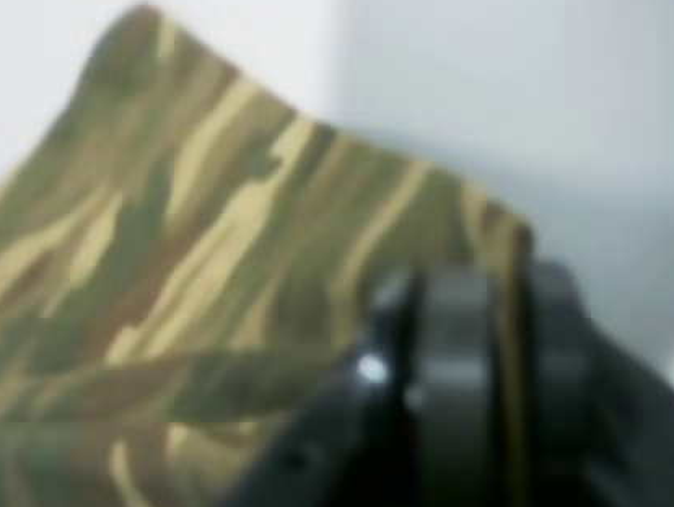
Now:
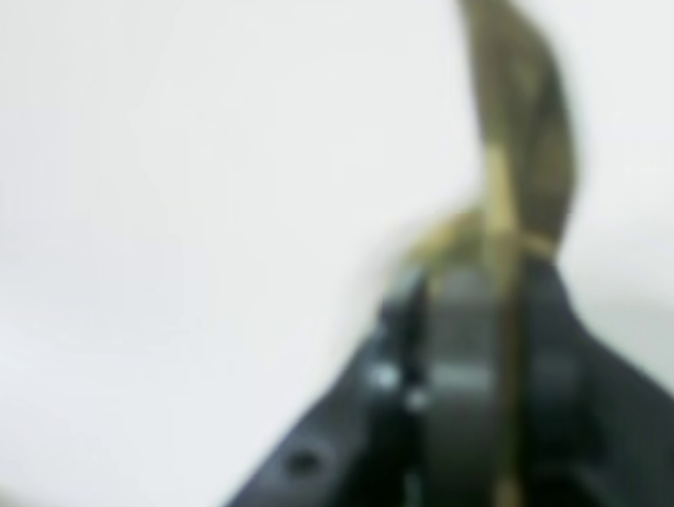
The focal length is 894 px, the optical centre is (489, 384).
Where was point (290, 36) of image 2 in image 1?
out of view
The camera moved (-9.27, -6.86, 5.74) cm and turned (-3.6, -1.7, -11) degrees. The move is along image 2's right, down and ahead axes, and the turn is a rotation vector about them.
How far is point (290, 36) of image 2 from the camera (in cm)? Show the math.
Same point in image 1: out of view, so can't triangulate
Estimated depth ≈ 24.3 cm
